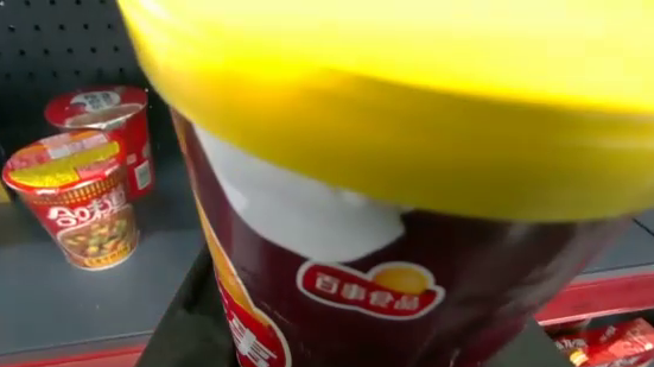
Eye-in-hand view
Please, the length of the chips can @ 64,172?
Answer: 12.2cm
Check whether the chips can @ 64,172 measures more than 3.8cm from side to side.
Answer: yes
